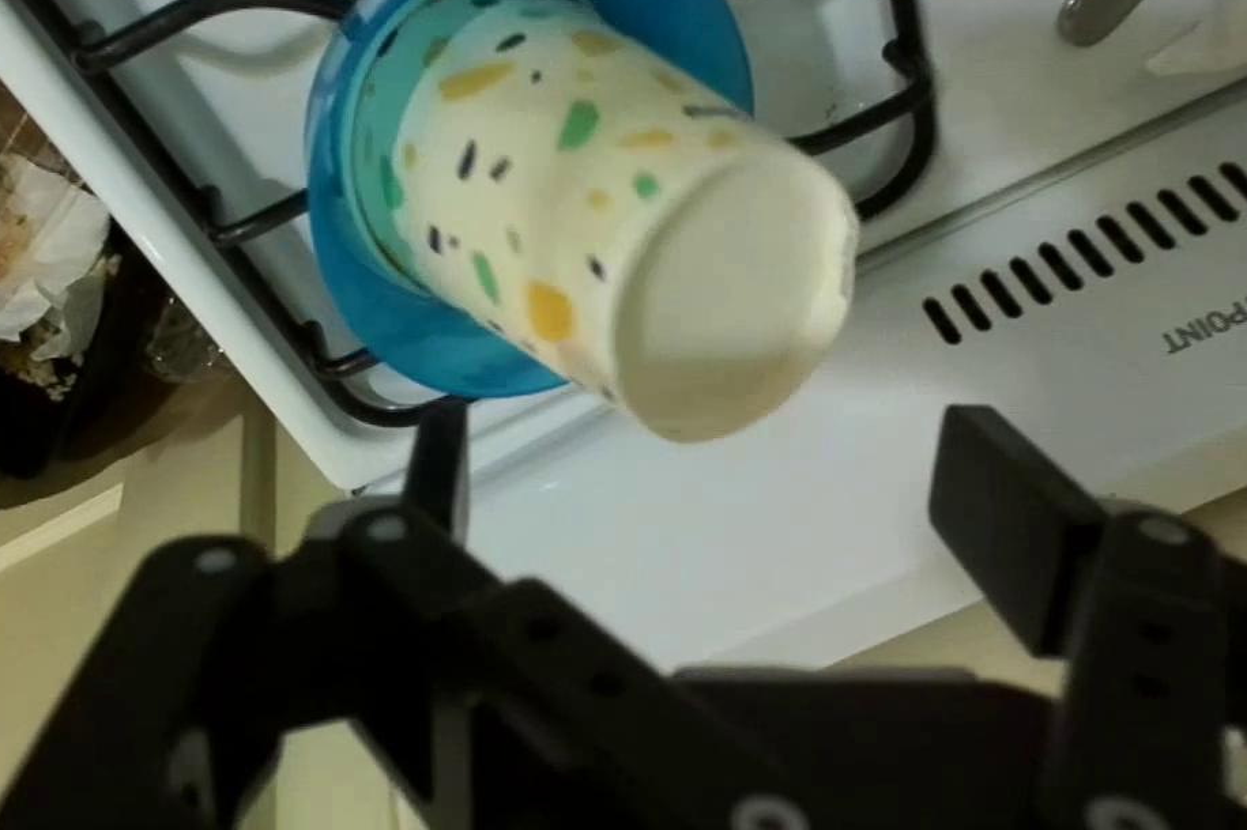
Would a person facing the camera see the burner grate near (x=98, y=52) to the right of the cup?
yes

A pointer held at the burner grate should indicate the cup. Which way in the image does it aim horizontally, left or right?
right

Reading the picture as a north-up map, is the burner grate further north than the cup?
yes

